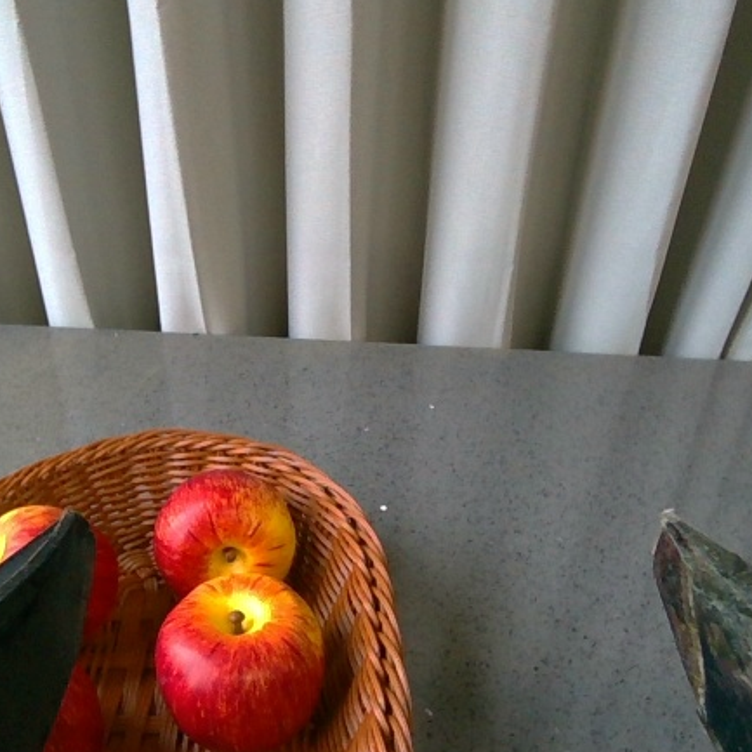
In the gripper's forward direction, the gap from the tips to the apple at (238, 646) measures 10.8 cm.
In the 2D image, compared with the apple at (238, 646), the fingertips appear higher.
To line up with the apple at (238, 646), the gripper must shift left.
